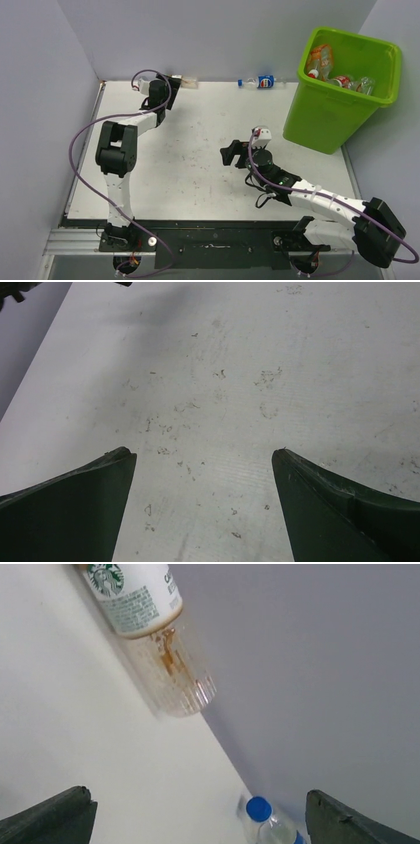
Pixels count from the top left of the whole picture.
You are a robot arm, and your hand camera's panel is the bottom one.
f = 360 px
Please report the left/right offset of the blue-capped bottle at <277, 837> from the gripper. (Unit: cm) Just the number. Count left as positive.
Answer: -9.8
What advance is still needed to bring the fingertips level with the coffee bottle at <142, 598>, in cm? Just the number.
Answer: 13.7
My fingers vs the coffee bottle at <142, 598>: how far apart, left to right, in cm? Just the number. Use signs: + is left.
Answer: +3.9
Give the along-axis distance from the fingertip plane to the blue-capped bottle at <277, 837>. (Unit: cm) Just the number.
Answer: 14.6
